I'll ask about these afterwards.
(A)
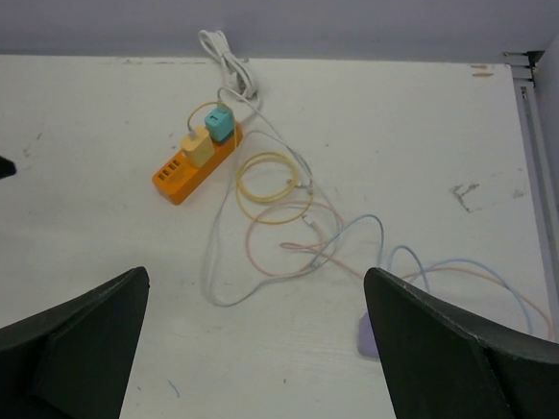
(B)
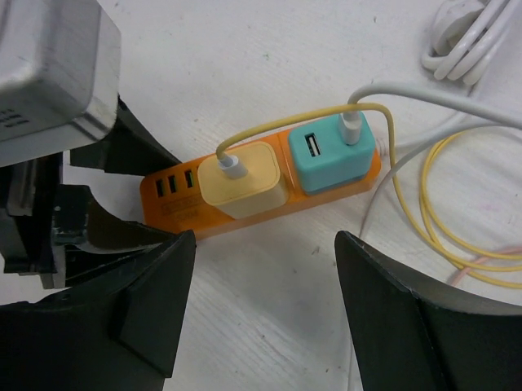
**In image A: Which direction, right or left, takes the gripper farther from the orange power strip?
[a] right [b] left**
a

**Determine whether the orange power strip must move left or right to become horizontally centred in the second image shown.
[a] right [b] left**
a

